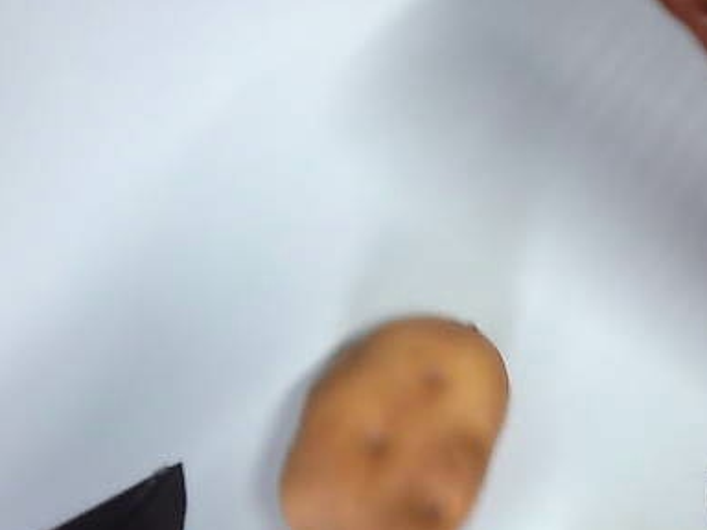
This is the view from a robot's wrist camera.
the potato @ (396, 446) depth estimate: 25.6 centimeters.
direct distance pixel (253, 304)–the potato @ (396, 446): 10.9 centimeters.
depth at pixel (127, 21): 40.2 centimeters.
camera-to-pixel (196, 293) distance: 34.5 centimeters.
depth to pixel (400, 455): 25.5 centimeters.
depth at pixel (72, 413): 32.7 centimeters.
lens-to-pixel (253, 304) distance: 34.2 centimeters.
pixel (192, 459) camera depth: 31.9 centimeters.
